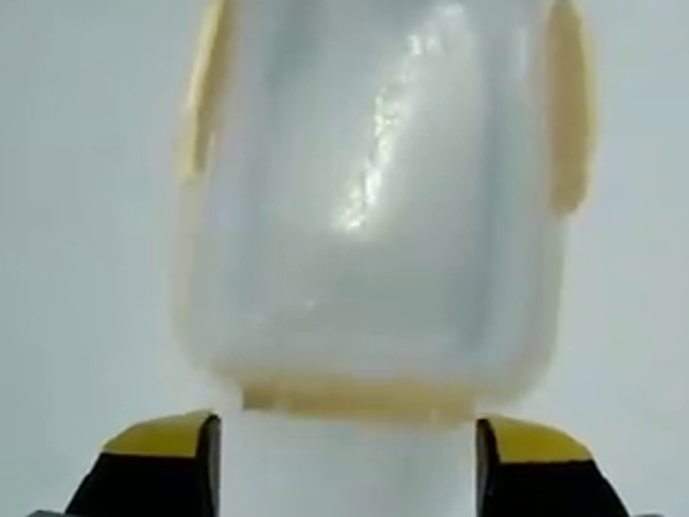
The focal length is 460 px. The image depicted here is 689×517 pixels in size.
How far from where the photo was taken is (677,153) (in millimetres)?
188

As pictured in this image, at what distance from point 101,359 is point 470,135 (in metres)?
0.196

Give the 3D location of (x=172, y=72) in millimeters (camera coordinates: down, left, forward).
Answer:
(-86, 81, 194)

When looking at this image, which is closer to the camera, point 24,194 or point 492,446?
point 492,446

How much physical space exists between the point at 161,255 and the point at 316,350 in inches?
3.10

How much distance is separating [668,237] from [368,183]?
15.2 centimetres

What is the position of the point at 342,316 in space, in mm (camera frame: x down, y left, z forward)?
(24, 1, 189)

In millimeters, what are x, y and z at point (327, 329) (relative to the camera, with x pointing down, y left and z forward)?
(29, 7, 189)

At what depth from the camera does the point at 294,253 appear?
0.190 meters

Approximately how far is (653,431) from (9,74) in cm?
39.7

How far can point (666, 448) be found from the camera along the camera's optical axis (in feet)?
0.605

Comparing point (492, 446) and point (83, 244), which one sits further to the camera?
point (83, 244)

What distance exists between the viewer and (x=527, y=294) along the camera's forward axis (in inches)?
7.40

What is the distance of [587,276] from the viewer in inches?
7.39

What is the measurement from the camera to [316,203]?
0.191 m

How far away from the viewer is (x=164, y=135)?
193 millimetres

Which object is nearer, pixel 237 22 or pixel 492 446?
pixel 492 446

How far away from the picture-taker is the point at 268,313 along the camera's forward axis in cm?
19.0

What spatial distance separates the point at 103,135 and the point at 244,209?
8.2 centimetres

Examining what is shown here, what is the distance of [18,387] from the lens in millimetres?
191

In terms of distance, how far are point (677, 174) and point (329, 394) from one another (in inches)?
7.90
